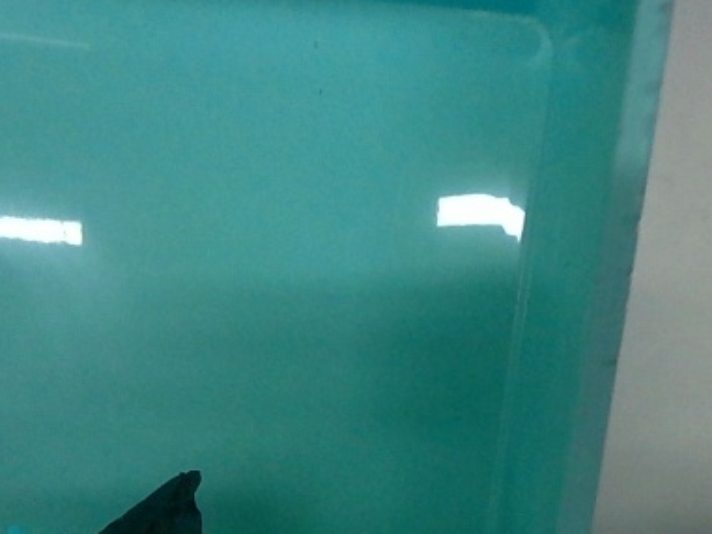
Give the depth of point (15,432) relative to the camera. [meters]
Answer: 0.192 meters
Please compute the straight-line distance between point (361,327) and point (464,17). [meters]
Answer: 0.076 meters
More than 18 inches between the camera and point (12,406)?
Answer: no
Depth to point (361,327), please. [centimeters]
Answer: 17.9 centimeters
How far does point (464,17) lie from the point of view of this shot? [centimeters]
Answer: 17.7 centimeters
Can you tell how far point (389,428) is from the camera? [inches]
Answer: 7.0 inches
